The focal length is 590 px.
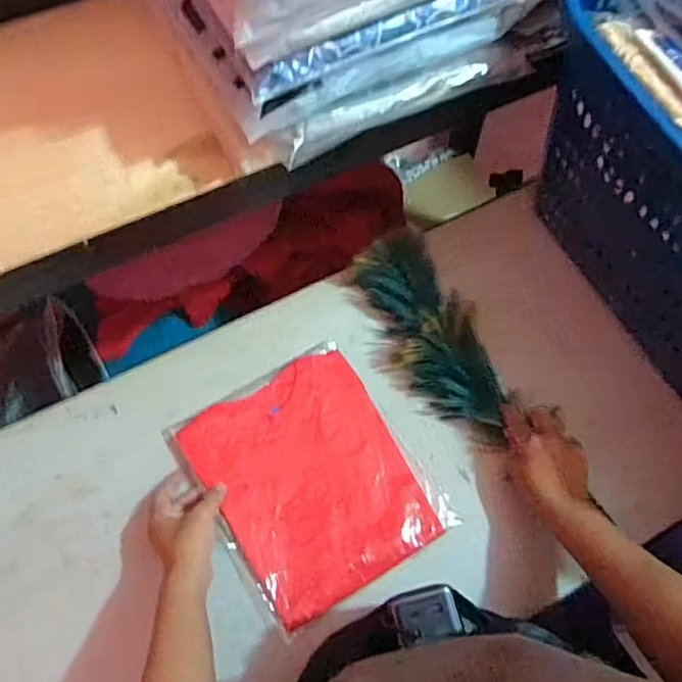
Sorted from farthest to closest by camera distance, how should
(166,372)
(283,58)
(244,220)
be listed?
(244,220), (166,372), (283,58)

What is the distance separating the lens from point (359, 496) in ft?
2.08

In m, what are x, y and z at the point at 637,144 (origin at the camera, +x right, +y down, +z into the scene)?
(0.270, -0.179, 0.540)

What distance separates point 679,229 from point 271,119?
1.281 ft

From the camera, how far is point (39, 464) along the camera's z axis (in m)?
0.65

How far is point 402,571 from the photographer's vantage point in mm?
600

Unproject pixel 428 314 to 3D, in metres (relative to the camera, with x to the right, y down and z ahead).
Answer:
(0.099, -0.029, 0.671)

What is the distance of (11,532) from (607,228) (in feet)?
2.37

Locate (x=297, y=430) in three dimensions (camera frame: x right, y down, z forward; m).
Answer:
(-0.049, 0.100, 0.665)

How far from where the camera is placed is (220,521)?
24.59 inches

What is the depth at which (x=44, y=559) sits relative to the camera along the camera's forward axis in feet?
2.04

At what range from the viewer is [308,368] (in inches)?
27.48

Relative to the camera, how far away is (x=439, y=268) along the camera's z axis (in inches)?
32.39

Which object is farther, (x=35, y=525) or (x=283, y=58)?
(x=35, y=525)

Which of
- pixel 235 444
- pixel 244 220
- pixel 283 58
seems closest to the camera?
pixel 283 58

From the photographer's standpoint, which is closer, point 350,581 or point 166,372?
point 350,581

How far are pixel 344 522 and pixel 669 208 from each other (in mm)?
436

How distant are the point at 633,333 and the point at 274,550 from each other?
1.590 ft

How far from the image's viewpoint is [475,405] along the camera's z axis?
0.67 m

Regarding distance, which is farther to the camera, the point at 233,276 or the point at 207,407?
the point at 233,276

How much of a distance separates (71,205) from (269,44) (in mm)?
268

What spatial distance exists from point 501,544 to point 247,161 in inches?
18.75

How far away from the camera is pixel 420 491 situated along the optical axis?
63.6 centimetres
